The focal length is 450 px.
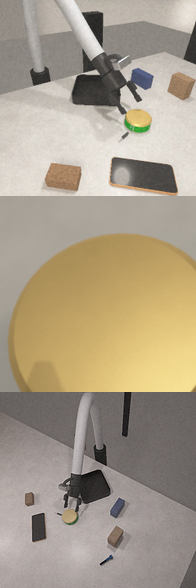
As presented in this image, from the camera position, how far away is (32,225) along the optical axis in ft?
0.790

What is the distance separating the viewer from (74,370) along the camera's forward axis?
16.6cm

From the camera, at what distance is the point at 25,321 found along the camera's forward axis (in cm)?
17.8

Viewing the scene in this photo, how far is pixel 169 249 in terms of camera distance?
0.179m

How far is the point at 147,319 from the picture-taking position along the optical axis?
0.169 metres

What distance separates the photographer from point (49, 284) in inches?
7.20

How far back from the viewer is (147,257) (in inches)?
7.07

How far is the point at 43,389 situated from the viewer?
0.165 meters
